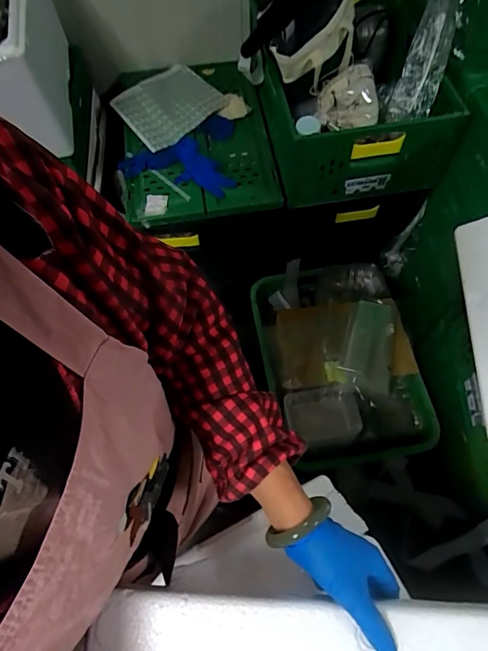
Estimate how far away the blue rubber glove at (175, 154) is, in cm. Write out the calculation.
Edges: (125, 177), (234, 123)
Real span ≈ 29.1 cm
Span in the image = √((234 − 125)² + (177 − 123)²) = 122 px
Focal length ≈ 420 px
Depth = focal length × real span / span in the image = 420 × 29.1 / 122 = 100.2 cm
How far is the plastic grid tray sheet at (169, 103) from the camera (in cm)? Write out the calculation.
Edges: (133, 132), (204, 80)
Real span ≈ 22.1 cm
Span in the image = √((204 − 133)² + (132 − 80)²) = 88 px
Depth = focal length × real span / span in the image = 420 × 22.1 / 88 = 105.5 cm
